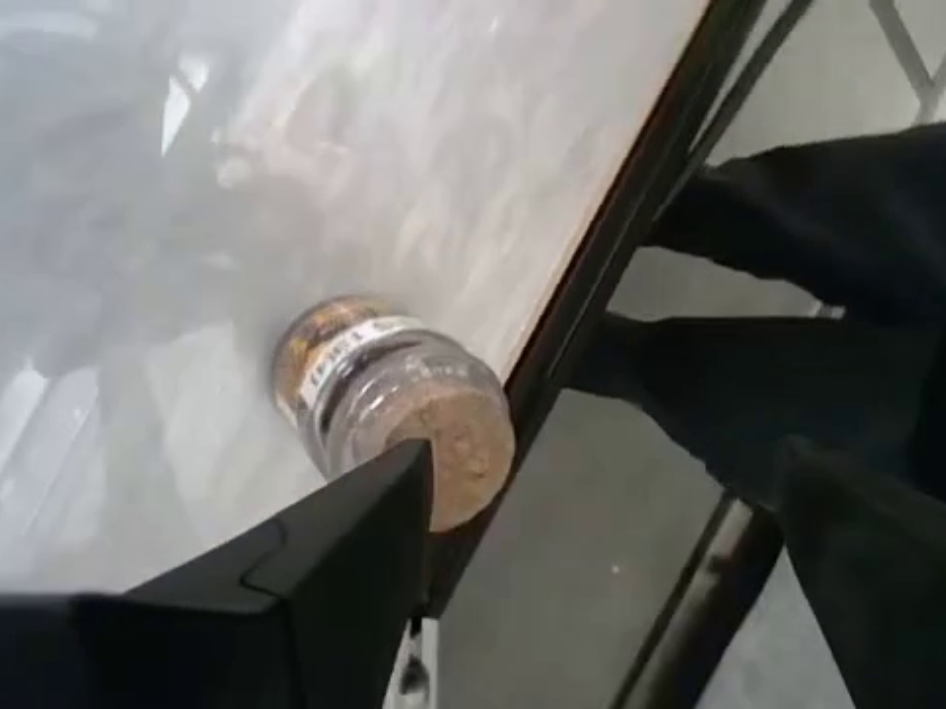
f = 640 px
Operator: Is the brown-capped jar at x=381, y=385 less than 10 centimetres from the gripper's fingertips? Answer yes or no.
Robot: Yes
